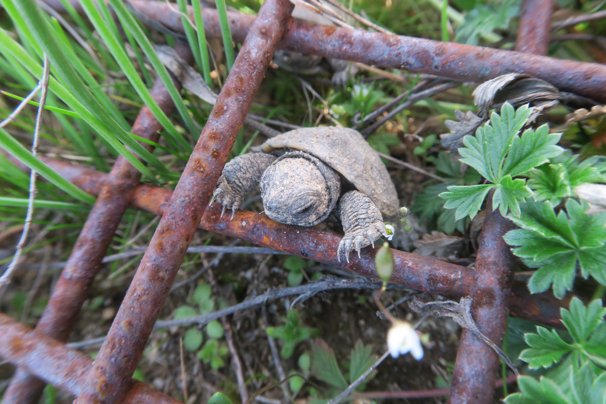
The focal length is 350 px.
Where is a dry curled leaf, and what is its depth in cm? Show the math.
Position in the image: (496, 99)
Edges: (440, 136), (581, 97)
Apparent size = √((581 − 440)² + (136 − 97)²) = 146 px
True size ≈ 2.7 cm
Distance = focal length × true size / apparent size = 350 × 2.7 / 146 = 6.5 cm
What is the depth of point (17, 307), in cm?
9.5
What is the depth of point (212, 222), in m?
0.067
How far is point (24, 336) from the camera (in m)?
0.056
